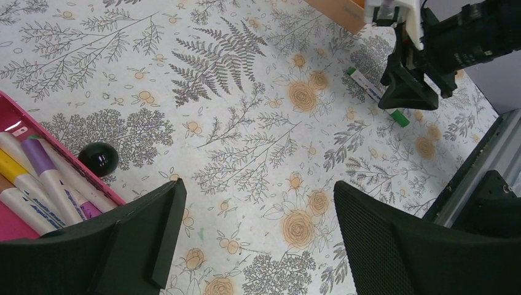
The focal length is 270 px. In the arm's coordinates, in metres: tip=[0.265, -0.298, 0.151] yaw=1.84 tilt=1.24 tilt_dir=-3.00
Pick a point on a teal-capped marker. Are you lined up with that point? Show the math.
Teal-capped marker: at (359, 78)
Where the gripper would land if it went straight down: (211, 211)
Offset right in the image: about 0.207 m
Offset up in the image: about 0.205 m
Image right, in the arm's axes = (cos(yaw), sin(yaw)) = (cos(1.84), sin(1.84)) = (-0.266, 0.964)
Image up, in the arm's axes = (-sin(yaw), cos(yaw)) = (-0.964, -0.266)
Move = offset right * image right + offset up * image up = 0.207 * (-0.266, 0.964) + 0.205 * (-0.964, -0.266) = (-0.253, 0.145) m
Target = tip + move = (0.265, -0.298) + (-0.253, 0.145) = (0.012, -0.153) m
Length of the move = sqrt((-0.253)^2 + 0.145^2) = 0.292 m
Lined up (within 0.02 m)? 0.292 >= 0.02, so no
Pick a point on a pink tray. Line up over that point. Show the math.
Pink tray: at (16, 122)
Where the gripper would land if it went straight down: (211, 211)
Offset right in the image: about -0.175 m
Offset up in the image: about 0.066 m
Image right, in the arm's axes = (cos(yaw), sin(yaw)) = (cos(1.84), sin(1.84)) = (-0.266, 0.964)
Image up, in the arm's axes = (-sin(yaw), cos(yaw)) = (-0.964, -0.266)
Move = offset right * image right + offset up * image up = -0.175 * (-0.266, 0.964) + 0.066 * (-0.964, -0.266) = (-0.017, -0.186) m
Target = tip + move = (0.265, -0.298) + (-0.017, -0.186) = (0.248, -0.484) m
Length of the move = sqrt((-0.017)^2 + (-0.186)^2) = 0.187 m
Lined up to begin with (within 0.02 m)? 0.187 >= 0.02, so no
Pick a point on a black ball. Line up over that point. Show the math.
Black ball: at (98, 157)
Where the gripper would land if it went straight down: (211, 211)
Offset right in the image: about -0.104 m
Offset up in the image: about 0.036 m
Image right, in the arm's axes = (cos(yaw), sin(yaw)) = (cos(1.84), sin(1.84)) = (-0.266, 0.964)
Image up, in the arm's axes = (-sin(yaw), cos(yaw)) = (-0.964, -0.266)
Move = offset right * image right + offset up * image up = -0.104 * (-0.266, 0.964) + 0.036 * (-0.964, -0.266) = (-0.007, -0.110) m
Target = tip + move = (0.265, -0.298) + (-0.007, -0.110) = (0.258, -0.408) m
Length of the move = sqrt((-0.007)^2 + (-0.110)^2) = 0.110 m
Lined up to begin with (within 0.02 m)? 0.110 >= 0.02, so no
